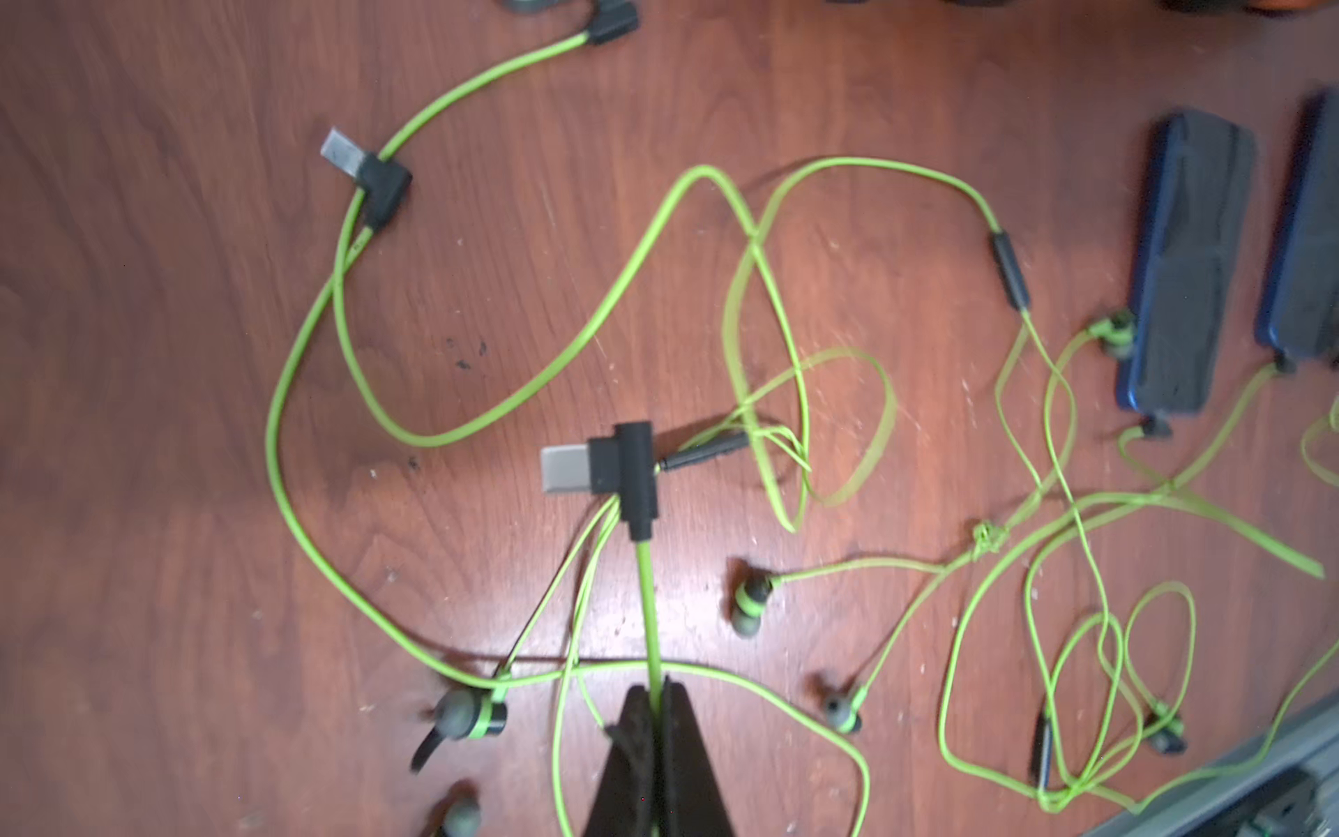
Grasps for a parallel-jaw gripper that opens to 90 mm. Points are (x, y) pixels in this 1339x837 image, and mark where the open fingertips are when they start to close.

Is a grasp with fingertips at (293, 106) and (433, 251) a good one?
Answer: Yes

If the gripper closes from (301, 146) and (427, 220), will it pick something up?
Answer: Yes

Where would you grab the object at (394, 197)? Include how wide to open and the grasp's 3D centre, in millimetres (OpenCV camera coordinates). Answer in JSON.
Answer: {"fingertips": [[234, 113], [477, 253]], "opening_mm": 69, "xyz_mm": [-88, -68, 140]}

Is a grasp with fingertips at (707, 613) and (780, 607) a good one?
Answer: Yes

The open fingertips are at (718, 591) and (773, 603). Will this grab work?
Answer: Yes

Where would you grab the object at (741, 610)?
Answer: [[708, 585], [778, 609]]

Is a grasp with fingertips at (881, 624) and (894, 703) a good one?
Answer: No

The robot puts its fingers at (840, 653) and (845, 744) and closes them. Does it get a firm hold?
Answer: Yes

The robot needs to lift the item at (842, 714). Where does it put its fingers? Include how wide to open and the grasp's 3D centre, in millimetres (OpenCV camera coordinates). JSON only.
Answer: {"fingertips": [[807, 670], [863, 726]], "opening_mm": 45, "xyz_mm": [79, 113, 210]}

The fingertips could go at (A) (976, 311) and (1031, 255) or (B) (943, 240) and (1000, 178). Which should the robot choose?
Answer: A

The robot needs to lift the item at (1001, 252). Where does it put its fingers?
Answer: [[985, 296], [1023, 265]]

